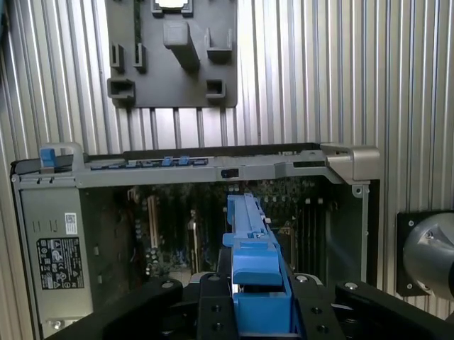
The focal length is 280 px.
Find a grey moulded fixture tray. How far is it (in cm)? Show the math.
Position in the image: (174, 69)
Endpoints: (110, 53), (236, 53)
Apparent size = 236 - 110 = 126 px
Actual size: about 19.5 cm
Depth = focal length * actual size / apparent size = 280 * 19.5 / 126 = 43.3 cm
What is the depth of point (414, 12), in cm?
45.4
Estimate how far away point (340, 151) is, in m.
0.35
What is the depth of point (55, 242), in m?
0.33
